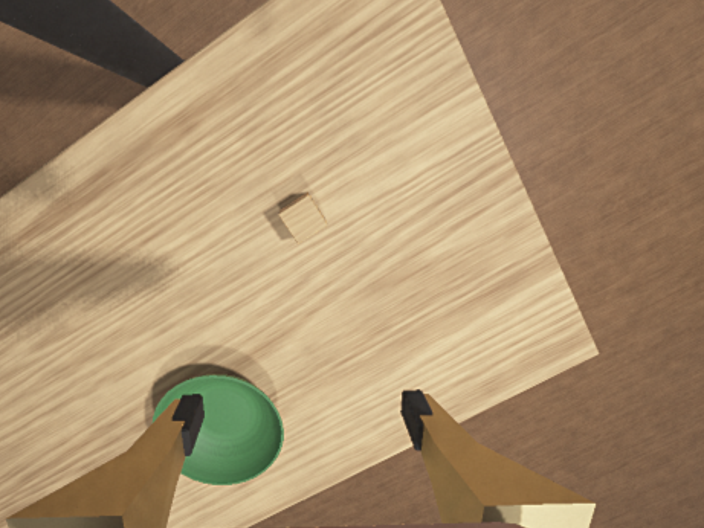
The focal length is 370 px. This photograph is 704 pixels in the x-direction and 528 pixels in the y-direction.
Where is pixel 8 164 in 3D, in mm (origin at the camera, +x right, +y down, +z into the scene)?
(-1143, -330, 1092)

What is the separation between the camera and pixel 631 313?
5.047 feet

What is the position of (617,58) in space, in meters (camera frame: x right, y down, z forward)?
(0.803, -0.634, 1.274)

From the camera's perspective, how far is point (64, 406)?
1.352 ft

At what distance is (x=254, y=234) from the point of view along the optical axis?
0.387 metres

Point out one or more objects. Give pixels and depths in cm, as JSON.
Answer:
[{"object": "block", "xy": [303, 217], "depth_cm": 35.5}, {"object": "bowl", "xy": [229, 429], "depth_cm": 44.4}]

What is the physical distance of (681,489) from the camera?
1820 mm

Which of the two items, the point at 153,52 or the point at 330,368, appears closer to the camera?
the point at 330,368

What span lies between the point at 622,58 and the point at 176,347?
60.20 inches

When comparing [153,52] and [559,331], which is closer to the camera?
[559,331]

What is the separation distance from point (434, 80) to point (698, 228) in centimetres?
156.9

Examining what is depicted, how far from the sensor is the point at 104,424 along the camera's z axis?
42.5cm

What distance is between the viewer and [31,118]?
1069 mm

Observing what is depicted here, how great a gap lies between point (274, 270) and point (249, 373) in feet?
0.434

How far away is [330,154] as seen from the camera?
37.6 cm

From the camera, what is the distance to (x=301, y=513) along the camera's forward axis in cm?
162.8

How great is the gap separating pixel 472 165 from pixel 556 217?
3.768ft

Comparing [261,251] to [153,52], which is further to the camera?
[153,52]
